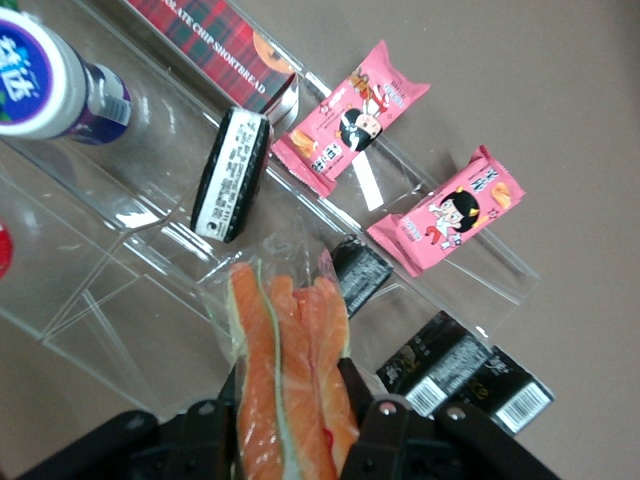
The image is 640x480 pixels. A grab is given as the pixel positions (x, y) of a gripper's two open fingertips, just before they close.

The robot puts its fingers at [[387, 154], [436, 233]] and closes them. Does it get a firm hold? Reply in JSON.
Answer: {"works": false, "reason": "finger_hits_object"}

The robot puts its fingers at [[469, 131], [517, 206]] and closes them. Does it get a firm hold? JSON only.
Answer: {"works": false, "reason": "off_balance"}

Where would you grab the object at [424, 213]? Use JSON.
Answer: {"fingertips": [[423, 163], [482, 240]]}

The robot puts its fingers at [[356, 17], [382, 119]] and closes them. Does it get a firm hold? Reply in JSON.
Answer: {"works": false, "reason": "finger_hits_object"}

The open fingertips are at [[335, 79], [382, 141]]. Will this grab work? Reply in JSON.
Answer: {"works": true}

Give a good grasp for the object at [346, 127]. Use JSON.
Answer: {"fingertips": [[339, 65], [370, 163]]}

